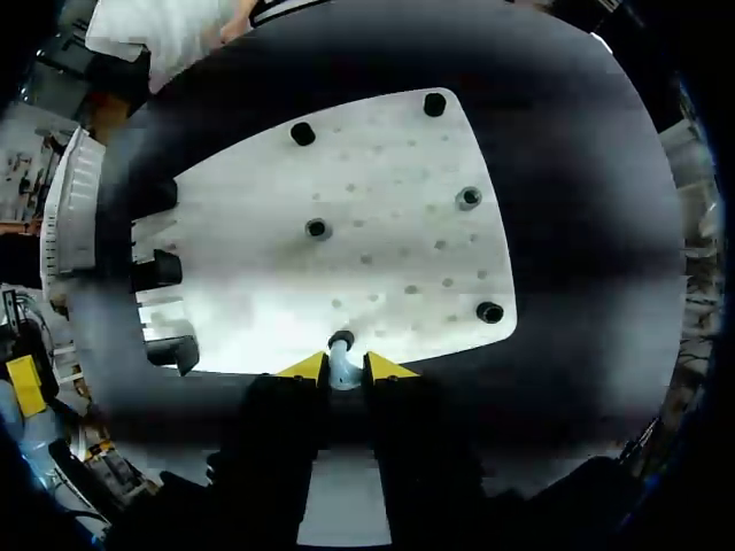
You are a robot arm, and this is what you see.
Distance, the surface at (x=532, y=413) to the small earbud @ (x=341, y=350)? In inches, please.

about 5.9 in

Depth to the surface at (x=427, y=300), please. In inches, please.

about 4.8 in

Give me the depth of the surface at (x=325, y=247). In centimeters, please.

about 13.2 cm

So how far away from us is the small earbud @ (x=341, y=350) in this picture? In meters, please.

about 0.112 m

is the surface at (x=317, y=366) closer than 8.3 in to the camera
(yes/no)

yes

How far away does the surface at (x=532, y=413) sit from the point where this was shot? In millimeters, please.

about 116 mm

